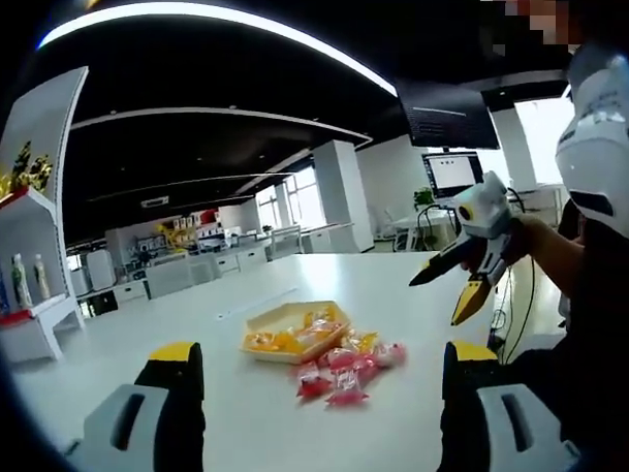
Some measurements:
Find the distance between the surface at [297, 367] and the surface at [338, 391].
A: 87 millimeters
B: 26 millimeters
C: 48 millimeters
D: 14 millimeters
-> A
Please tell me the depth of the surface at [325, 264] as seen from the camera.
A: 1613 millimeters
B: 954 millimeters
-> B
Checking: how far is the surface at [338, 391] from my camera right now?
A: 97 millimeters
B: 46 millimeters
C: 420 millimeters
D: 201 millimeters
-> D
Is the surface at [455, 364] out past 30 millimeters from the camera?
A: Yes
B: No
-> A
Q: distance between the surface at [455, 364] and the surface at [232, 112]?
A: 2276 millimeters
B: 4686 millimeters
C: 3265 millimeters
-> C
